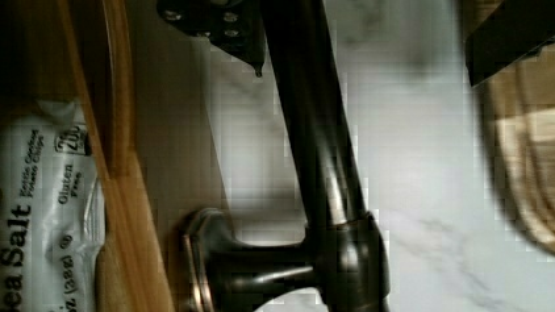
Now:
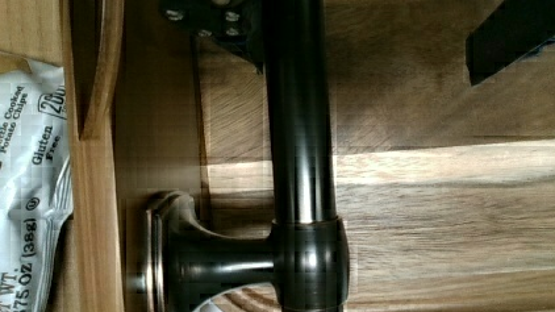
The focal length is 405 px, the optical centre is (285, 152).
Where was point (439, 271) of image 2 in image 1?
out of view
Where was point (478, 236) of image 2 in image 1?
out of view
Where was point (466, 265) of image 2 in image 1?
out of view
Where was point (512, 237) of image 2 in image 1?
out of view
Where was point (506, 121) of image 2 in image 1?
out of view
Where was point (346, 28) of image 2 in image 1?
out of view
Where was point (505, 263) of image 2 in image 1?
out of view
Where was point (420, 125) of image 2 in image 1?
out of view
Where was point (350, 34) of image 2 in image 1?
out of view
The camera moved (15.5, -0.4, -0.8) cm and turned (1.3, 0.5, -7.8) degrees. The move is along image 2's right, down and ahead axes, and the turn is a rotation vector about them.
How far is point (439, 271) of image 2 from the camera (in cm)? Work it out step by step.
Match in image 1: out of view, so can't triangulate
Depth ≈ 20.2 cm
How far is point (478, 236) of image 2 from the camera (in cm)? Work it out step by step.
Match in image 1: out of view, so can't triangulate
Depth ≈ 20.1 cm
